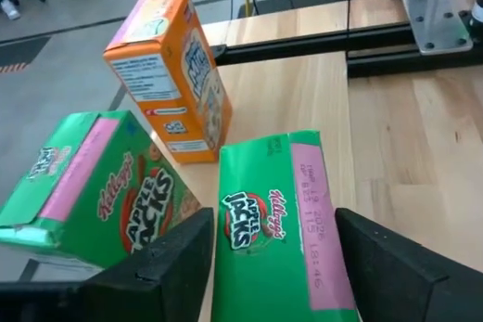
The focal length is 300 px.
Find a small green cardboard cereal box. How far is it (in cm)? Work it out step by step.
Pixel: (101, 197)
Opposite edges: (20, 246), (155, 146)
Span in pixels = sqrt((155 - 20)**2 + (246 - 146)**2) = 168 px
True span ~ 7.7 cm
Depth = focal length * true span / span in pixels = 300 * 7.7 / 168 = 13.8 cm
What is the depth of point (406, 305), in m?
0.066
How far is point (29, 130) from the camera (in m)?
2.039
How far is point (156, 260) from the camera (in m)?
0.067
